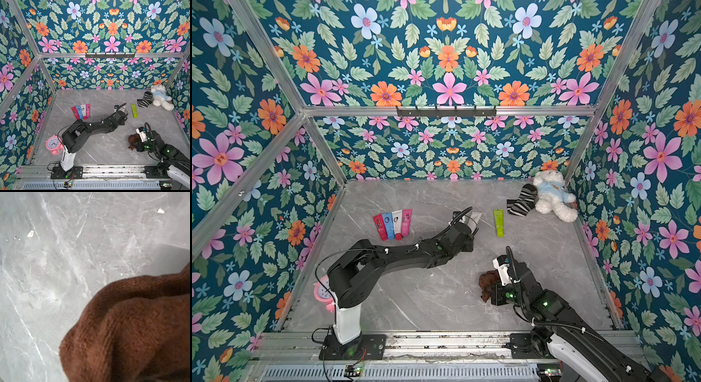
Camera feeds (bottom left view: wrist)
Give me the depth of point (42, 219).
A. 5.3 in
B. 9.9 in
B
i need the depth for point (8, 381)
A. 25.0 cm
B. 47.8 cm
A
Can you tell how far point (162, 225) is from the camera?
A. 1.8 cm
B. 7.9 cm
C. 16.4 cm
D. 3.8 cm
C
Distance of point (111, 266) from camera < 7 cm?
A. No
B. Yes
A
